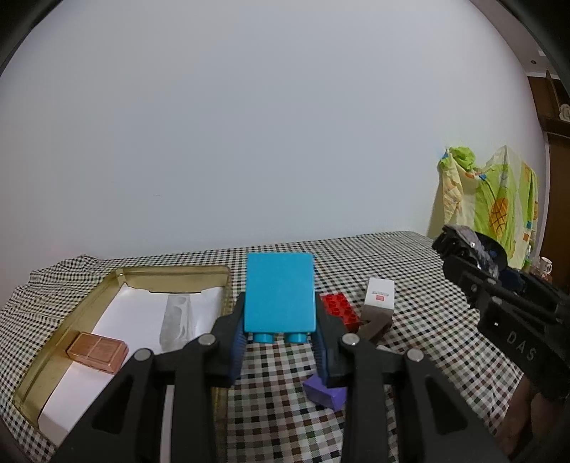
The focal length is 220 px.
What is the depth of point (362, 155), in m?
0.433
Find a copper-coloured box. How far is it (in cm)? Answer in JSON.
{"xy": [109, 359], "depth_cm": 12.6}
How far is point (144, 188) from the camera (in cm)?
35.8
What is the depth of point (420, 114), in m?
0.416
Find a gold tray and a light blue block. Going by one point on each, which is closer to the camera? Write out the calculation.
Gold tray: pixel (155, 275), depth ≈ 26.3 cm
Light blue block: pixel (280, 280), depth ≈ 10.0 cm
Comparison: 10.0 < 26.3
Closer to the camera: light blue block
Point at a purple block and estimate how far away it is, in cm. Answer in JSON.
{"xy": [331, 398], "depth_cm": 10.9}
